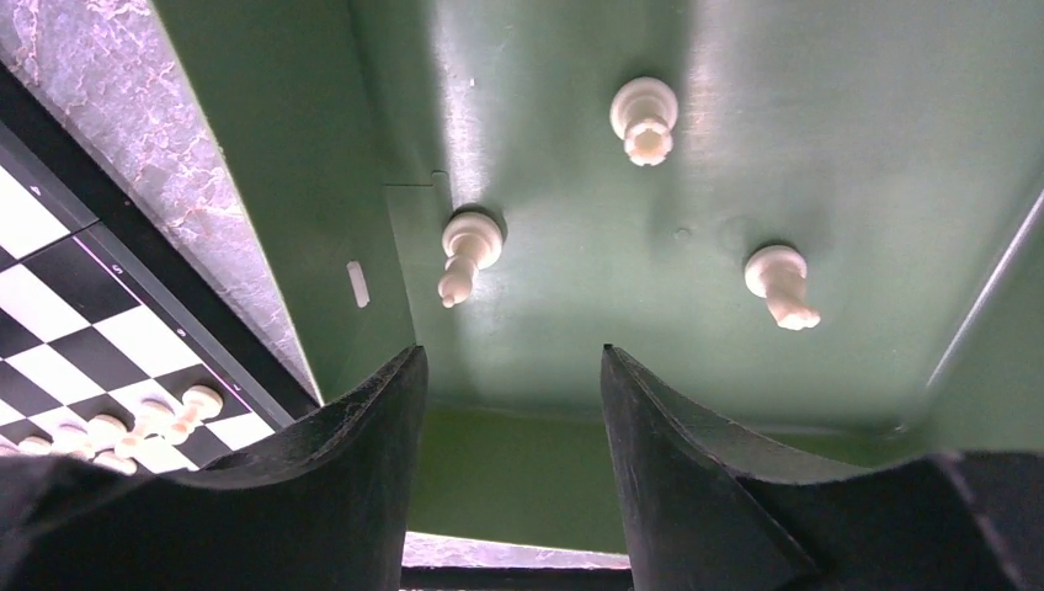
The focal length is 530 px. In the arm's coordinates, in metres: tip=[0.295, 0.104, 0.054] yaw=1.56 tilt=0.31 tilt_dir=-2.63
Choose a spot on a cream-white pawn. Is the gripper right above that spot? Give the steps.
Cream-white pawn: at (201, 400)
Going straight down, the gripper lands at: (532, 276)
Gap right in the image: about -0.137 m
Gap up in the image: about -0.063 m
Image right, in the arm's axes = (cos(yaw), sin(yaw)) = (cos(1.56), sin(1.56)) = (0.011, 1.000)
Image up, in the arm's axes = (-sin(yaw), cos(yaw)) = (-1.000, 0.011)
Move = gap right * image right + gap up * image up = -0.137 * (0.011, 1.000) + (-0.063) * (-1.000, 0.011) = (0.061, -0.138) m
Target = tip + move = (0.295, 0.104) + (0.061, -0.138) = (0.356, -0.034) m
Length of the move = sqrt(0.061^2 + (-0.138)^2) = 0.151 m
Lined up (within 0.02 m)? 0.151 >= 0.02, so no
